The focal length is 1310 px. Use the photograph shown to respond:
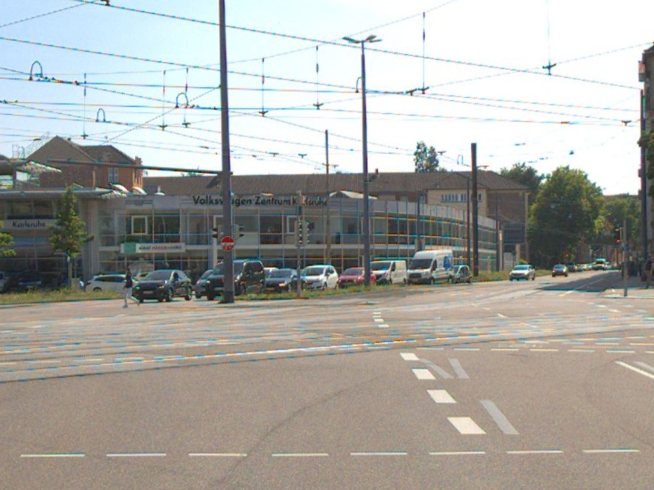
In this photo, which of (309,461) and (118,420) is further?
(118,420)

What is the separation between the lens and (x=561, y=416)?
46.6ft

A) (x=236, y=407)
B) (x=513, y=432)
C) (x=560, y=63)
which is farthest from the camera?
(x=560, y=63)

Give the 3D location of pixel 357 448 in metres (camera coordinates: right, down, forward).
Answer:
(0.27, 1.73, 11.61)

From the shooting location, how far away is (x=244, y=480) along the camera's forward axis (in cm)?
972

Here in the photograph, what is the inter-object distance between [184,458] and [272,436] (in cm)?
184

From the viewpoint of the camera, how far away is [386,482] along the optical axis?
980cm

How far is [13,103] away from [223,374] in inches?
563

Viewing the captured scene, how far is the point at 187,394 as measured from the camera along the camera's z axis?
1625 cm

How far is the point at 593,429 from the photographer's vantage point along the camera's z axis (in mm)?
13008

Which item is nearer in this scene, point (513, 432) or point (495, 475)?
point (495, 475)

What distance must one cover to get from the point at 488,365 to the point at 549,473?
1042 cm

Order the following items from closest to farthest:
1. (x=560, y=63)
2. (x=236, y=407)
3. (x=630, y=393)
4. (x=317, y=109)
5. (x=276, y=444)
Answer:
1. (x=276, y=444)
2. (x=236, y=407)
3. (x=630, y=393)
4. (x=560, y=63)
5. (x=317, y=109)

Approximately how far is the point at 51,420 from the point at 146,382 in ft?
13.8

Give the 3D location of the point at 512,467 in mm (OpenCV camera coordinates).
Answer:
(1489, 1701, 10432)

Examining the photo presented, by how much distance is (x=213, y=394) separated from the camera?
16.2m

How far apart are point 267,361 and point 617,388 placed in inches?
241

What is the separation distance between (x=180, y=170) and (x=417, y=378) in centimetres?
3872

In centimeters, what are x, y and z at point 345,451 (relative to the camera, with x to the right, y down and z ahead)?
(16, 171, 1134)

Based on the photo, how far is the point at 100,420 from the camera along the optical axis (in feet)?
44.4

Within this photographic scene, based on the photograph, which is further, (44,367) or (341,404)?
(44,367)

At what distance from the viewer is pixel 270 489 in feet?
30.4

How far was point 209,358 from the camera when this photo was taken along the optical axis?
21752 mm
